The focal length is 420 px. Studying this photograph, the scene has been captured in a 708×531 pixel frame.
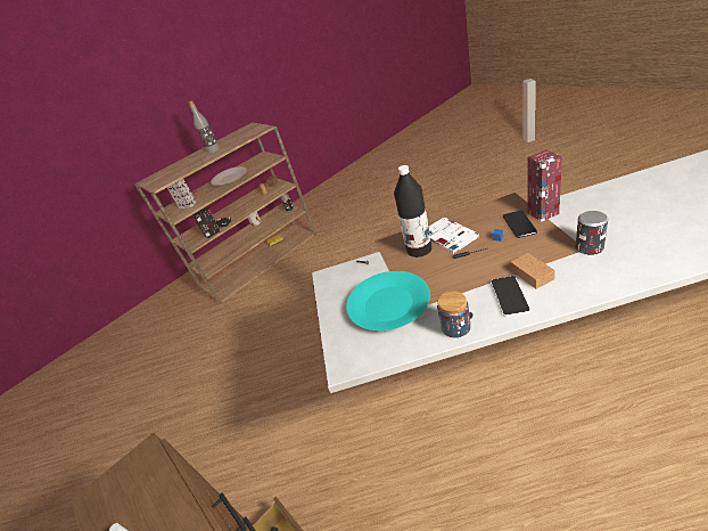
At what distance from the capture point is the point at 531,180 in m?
1.358

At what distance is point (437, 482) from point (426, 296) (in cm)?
79.4

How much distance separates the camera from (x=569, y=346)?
1.866 metres

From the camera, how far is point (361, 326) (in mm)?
1199

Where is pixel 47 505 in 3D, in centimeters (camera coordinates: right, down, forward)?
(-139.4, 109.0, 190.7)

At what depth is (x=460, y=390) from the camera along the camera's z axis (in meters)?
1.836

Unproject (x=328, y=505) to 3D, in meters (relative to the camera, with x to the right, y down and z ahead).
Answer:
(-0.096, 0.911, 1.599)

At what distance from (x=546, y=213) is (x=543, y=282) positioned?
323 millimetres

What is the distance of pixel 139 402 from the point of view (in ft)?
7.403

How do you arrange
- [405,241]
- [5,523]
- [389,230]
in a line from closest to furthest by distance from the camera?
1. [405,241]
2. [5,523]
3. [389,230]

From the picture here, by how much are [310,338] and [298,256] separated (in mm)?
813

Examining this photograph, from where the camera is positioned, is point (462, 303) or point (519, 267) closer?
point (462, 303)

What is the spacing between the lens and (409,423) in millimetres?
1776

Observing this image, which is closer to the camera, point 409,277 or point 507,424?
point 409,277

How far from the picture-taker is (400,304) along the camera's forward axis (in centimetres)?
125.6

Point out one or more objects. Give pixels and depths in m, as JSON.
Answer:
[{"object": "plate", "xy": [388, 301], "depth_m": 1.280}, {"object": "phone", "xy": [519, 223], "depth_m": 1.404}, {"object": "jar", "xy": [453, 313], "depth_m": 1.057}, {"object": "bottle", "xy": [412, 214], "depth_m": 1.312}]

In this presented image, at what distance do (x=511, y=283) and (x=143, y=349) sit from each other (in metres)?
2.284

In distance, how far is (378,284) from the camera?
1343mm
